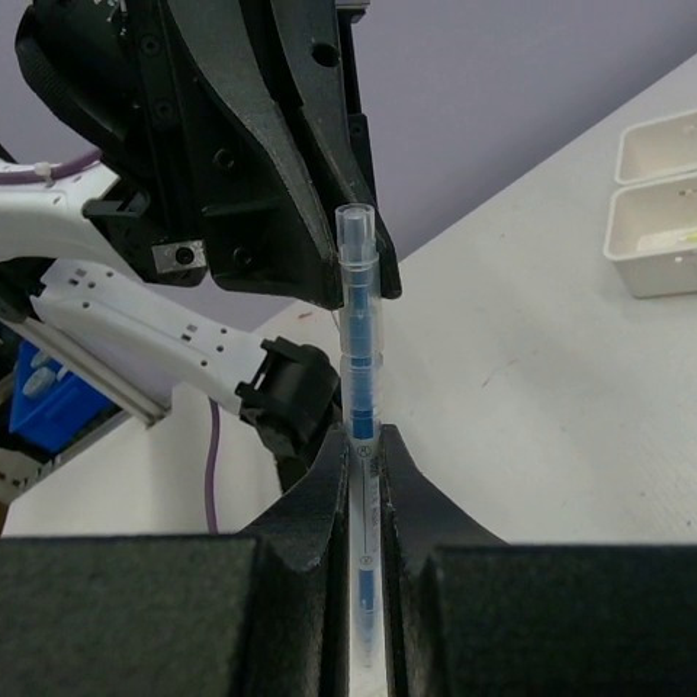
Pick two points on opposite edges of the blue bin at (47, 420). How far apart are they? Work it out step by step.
Physical span ≈ 11.5 cm
Edge pixels: (22, 435), (61, 379)
Span in the image = sqrt((61 - 22)^2 + (435 - 379)^2) = 68 px
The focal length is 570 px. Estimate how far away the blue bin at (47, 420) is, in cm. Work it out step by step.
Distance from the camera = focal length * physical span / span in the image = 570 * 11.5 / 68 = 96.4 cm
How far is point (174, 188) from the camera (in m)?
0.19
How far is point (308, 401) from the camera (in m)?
0.49
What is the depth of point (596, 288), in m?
0.56
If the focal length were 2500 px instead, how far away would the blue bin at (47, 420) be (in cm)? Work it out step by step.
Distance from the camera = focal length * physical span / span in the image = 2500 * 11.5 / 68 = 422.8 cm
